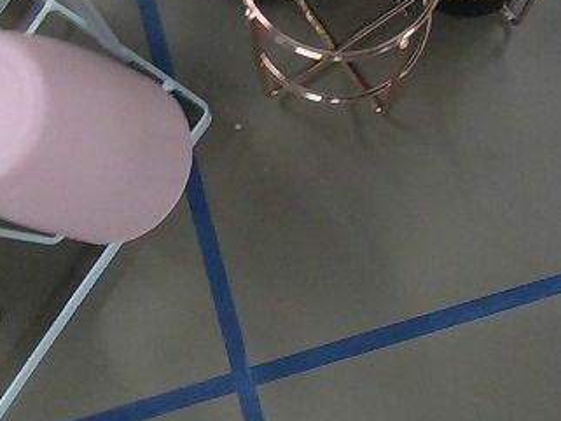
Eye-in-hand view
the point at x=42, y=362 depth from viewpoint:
41.7 cm
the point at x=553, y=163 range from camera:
41.9 cm
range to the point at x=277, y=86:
43.2 cm
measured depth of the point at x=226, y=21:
43.9 cm
